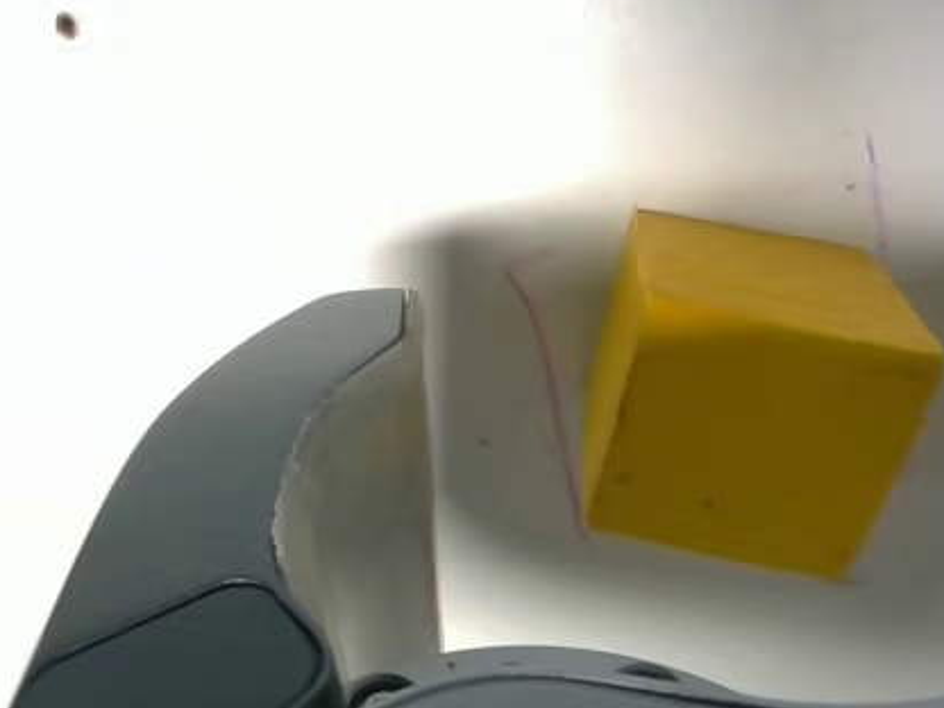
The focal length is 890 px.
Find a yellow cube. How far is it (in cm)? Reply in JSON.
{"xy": [765, 371], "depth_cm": 12.1}
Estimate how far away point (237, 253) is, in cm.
16.8
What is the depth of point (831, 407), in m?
0.122
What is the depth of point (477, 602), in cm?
19.9
